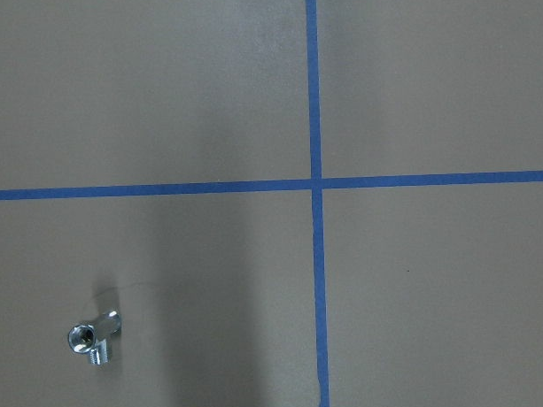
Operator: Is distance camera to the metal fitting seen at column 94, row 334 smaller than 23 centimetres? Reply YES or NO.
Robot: NO
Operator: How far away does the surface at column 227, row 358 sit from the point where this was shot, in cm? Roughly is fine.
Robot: 39 centimetres
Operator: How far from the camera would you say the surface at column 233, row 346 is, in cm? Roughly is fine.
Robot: 39 centimetres
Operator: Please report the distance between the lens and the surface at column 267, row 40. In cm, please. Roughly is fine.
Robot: 40 centimetres
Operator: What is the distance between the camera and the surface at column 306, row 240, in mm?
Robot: 390 millimetres
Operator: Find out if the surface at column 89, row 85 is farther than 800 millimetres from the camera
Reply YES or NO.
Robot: NO
